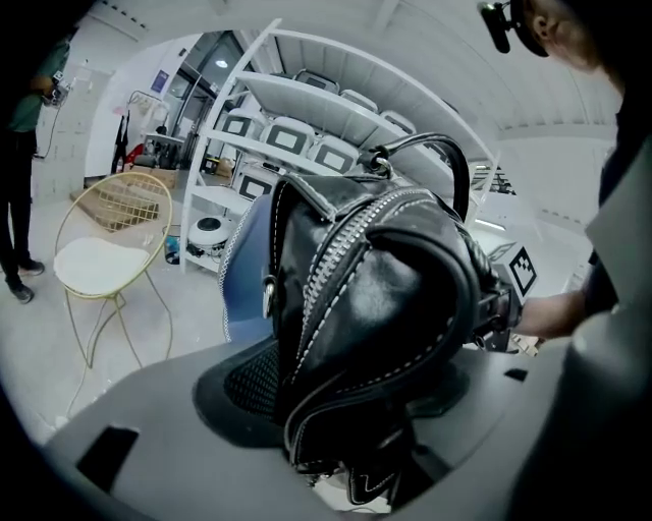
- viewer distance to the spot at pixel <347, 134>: 104 cm.
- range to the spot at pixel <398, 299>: 7 cm.
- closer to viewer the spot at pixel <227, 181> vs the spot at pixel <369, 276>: The spot at pixel <369, 276>.
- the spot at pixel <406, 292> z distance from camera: 7 cm.
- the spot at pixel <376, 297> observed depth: 7 cm.
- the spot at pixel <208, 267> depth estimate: 95 cm.
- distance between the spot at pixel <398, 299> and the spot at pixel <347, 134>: 144 cm.
